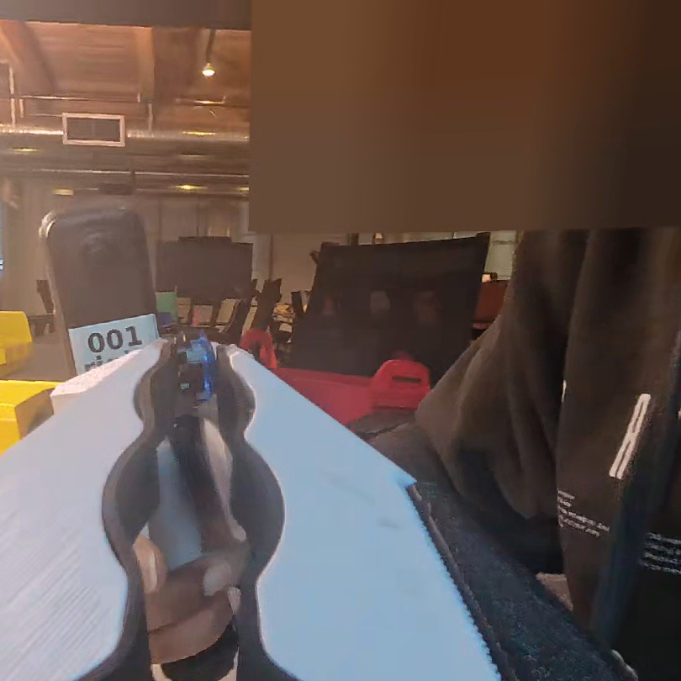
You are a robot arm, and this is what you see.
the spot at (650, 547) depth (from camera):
0.265 meters.
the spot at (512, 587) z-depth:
0.083 meters.
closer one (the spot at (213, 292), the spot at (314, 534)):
The spot at (314, 534).
